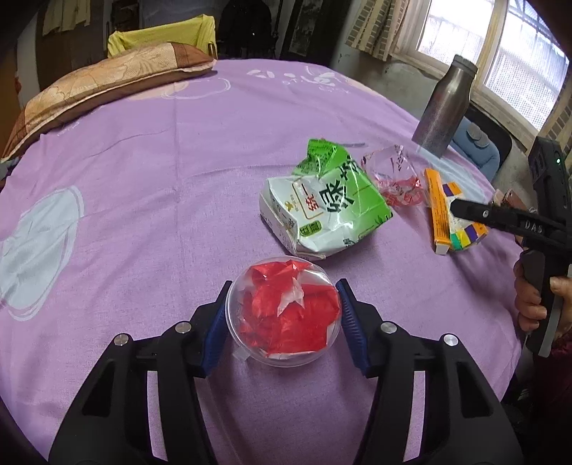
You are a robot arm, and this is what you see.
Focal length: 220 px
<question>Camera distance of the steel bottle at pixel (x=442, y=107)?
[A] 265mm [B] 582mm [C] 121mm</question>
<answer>[A]</answer>
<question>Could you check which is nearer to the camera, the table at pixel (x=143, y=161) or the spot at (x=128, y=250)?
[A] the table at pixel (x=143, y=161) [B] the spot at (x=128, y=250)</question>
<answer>[B]</answer>
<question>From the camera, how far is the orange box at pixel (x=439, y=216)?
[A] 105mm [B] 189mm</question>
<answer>[B]</answer>
